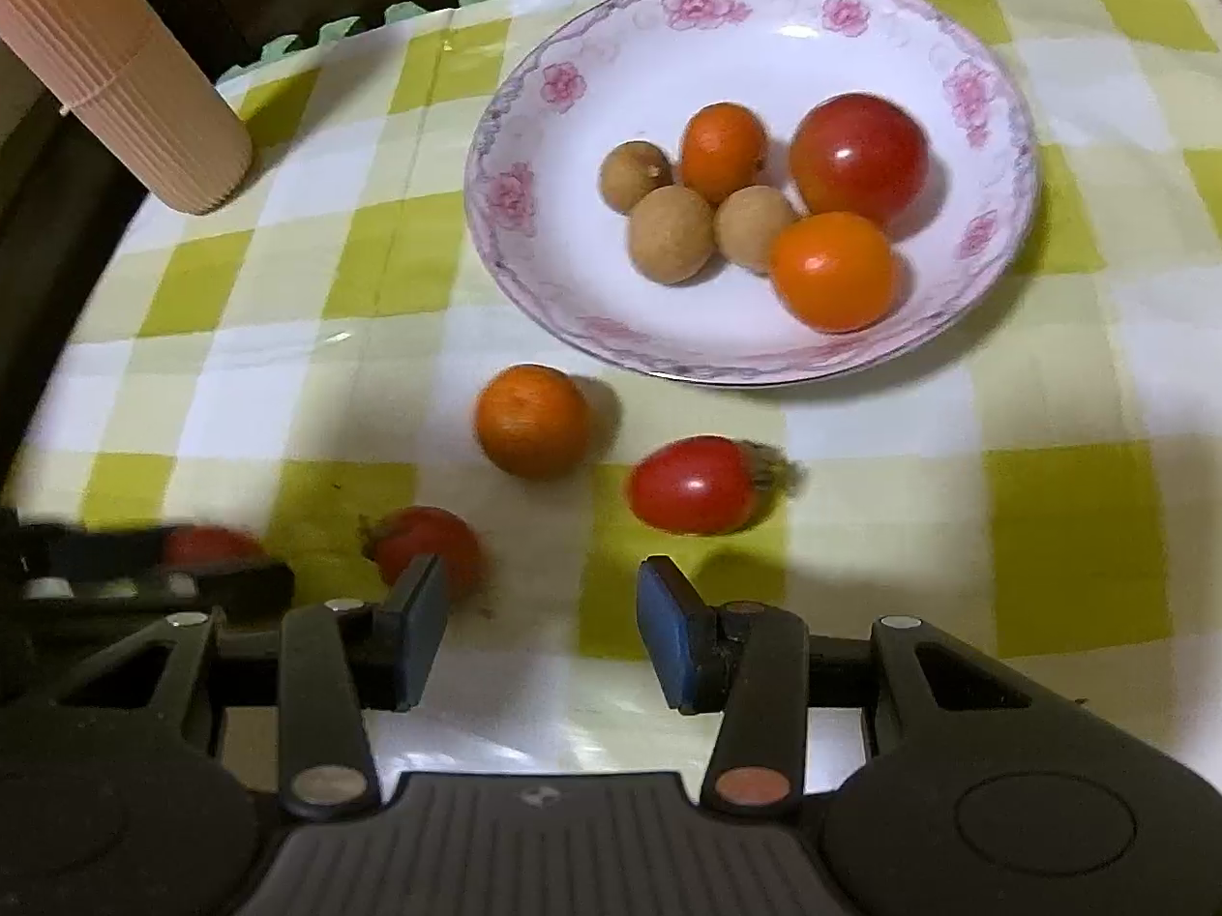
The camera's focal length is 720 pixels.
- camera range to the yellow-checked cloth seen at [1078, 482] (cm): 15.6
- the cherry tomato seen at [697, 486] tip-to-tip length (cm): 3.5
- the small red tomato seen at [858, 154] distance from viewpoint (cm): 17.2
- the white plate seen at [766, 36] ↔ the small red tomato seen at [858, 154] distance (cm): 10.3
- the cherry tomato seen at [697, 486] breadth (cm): 2.5
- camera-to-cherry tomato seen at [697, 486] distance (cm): 17.4
